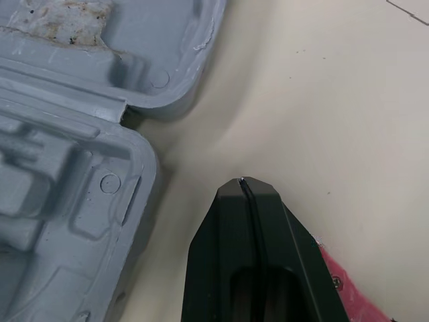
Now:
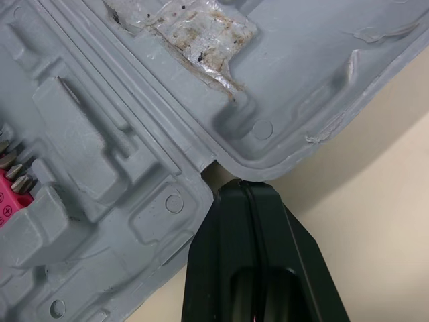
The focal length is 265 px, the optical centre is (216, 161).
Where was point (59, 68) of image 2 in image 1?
out of view
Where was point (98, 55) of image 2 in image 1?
out of view
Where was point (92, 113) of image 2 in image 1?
out of view
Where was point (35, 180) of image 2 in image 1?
out of view
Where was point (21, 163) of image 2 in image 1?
out of view
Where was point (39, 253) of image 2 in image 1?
out of view
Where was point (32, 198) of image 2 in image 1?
out of view
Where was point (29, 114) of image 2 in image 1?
out of view
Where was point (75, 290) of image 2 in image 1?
out of view
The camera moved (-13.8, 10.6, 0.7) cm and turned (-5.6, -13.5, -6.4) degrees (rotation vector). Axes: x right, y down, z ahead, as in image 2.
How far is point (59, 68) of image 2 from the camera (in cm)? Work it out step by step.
In image 1: out of view, so can't triangulate
Depth: about 12.7 cm
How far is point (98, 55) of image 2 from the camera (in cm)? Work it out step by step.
In image 1: out of view, so can't triangulate
Depth: about 11.6 cm
